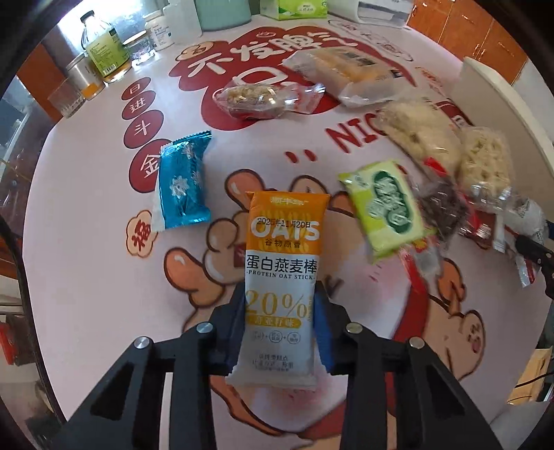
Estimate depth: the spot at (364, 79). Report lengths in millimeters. It's roughly 137 millimeters from the lens.
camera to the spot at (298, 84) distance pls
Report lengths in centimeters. The spot at (298, 84) sits about 19.0 centimeters away.
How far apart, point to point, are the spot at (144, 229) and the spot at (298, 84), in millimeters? I'd say 209 millimeters.
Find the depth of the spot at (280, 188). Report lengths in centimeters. 15.1 centimeters or so.
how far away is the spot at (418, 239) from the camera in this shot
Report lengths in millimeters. Around 113 millimeters.
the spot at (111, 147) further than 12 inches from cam No.
